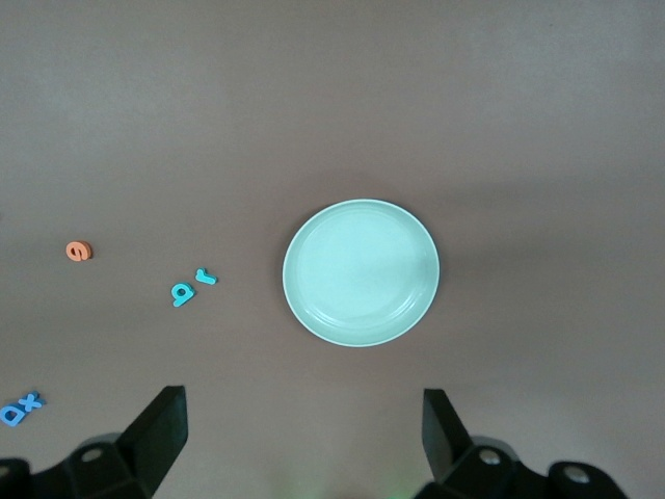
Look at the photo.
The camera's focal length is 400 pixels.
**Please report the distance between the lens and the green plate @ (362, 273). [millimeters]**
Roughly 530 millimeters.

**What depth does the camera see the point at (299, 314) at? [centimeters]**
Roughly 52.0 centimeters.

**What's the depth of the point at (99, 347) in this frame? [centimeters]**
Roughly 54.4 centimeters.

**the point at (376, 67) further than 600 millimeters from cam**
No.

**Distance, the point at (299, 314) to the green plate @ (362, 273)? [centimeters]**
Roughly 9.7 centimeters.

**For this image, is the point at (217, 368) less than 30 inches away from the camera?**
Yes.

